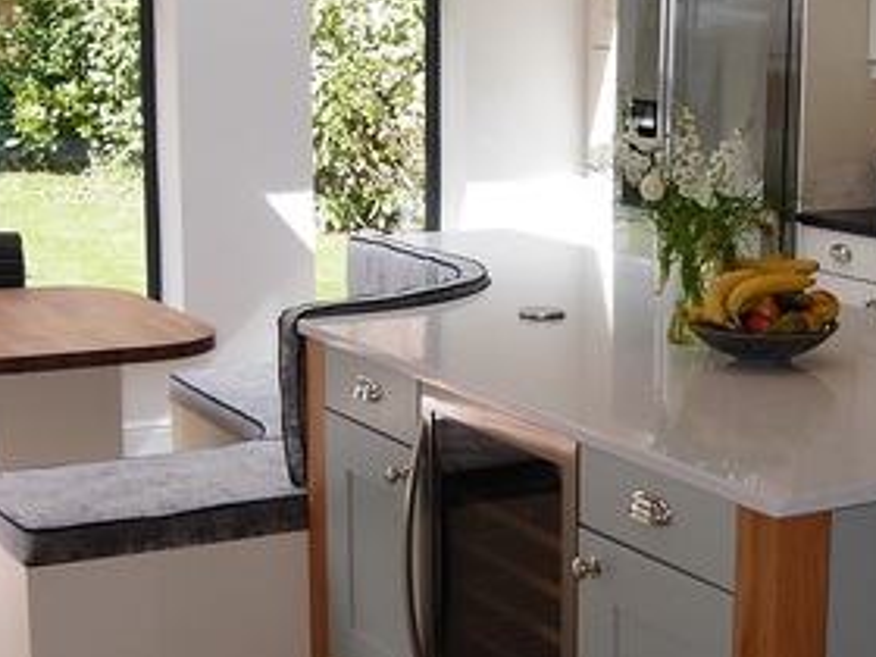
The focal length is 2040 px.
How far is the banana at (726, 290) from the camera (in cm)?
395.2
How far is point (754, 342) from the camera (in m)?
3.932
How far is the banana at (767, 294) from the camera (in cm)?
392.2
